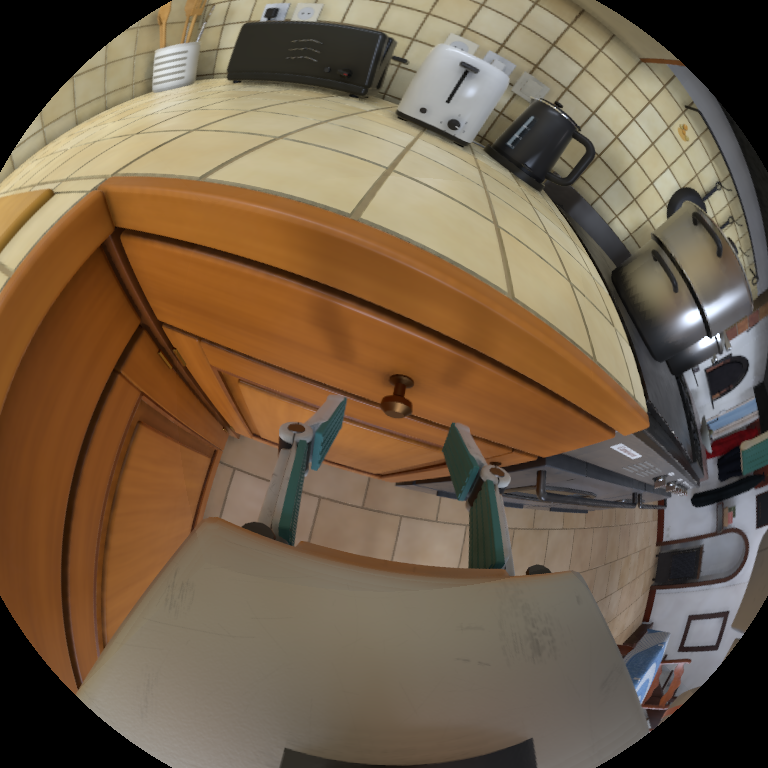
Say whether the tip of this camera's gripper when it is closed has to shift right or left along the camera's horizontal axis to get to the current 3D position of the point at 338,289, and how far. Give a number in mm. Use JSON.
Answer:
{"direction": "left", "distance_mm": 37}

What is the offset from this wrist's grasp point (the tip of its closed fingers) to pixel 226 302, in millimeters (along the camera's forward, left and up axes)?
(6, 131, 98)

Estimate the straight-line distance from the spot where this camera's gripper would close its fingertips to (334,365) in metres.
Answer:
0.093

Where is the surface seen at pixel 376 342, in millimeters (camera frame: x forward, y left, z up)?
(187, 5, 30)

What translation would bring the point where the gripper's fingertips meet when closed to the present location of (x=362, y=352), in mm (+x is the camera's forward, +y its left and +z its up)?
(33, 24, 58)

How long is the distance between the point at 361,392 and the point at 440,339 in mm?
117

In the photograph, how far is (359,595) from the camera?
0.037 metres

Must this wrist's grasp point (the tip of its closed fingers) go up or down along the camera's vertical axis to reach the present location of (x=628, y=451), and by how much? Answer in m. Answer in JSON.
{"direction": "down", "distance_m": 0.080}

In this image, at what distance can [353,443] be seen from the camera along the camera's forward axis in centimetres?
47.7

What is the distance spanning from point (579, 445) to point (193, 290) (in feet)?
1.498

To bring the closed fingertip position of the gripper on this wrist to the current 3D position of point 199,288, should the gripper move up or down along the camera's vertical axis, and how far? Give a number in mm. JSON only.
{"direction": "up", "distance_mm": 109}

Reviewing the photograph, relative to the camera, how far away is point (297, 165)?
13.0 centimetres

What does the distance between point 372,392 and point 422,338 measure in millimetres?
103

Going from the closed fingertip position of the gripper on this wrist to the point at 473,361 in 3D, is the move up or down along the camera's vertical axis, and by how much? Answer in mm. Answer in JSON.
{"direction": "up", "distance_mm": 50}

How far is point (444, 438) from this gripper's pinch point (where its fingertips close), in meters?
0.191

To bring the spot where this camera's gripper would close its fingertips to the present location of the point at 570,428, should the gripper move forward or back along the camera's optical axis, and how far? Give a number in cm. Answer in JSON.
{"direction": "forward", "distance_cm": 7.1}

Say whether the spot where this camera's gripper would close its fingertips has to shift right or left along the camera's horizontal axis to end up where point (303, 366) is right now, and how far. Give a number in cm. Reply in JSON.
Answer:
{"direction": "left", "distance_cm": 8.4}

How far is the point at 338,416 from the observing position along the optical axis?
0.160 metres

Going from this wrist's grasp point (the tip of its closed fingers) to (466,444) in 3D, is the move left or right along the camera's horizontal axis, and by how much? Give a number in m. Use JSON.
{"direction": "right", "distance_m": 0.042}

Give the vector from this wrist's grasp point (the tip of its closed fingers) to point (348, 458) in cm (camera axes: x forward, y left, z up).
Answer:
(46.2, 9.5, -15.0)
